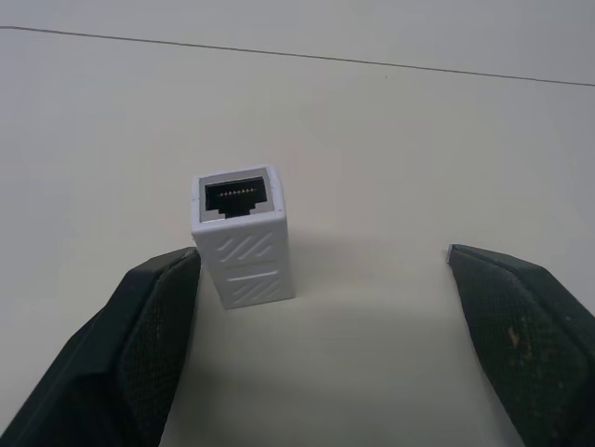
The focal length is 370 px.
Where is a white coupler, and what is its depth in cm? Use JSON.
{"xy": [241, 237], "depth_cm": 8.4}
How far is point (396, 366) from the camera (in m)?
0.090
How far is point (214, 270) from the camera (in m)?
0.091
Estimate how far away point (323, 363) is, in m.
0.093
